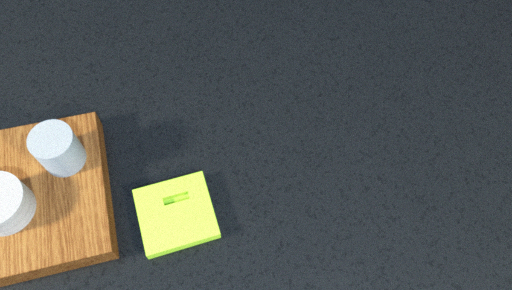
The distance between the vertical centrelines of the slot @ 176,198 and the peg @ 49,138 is 113 mm.
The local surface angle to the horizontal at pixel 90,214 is 0 deg.
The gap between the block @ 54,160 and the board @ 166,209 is 23 mm.
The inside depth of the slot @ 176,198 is 7 mm.
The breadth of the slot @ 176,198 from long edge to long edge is 8 mm.
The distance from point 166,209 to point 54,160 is 110 mm.
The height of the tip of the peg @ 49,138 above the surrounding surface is 43 mm.
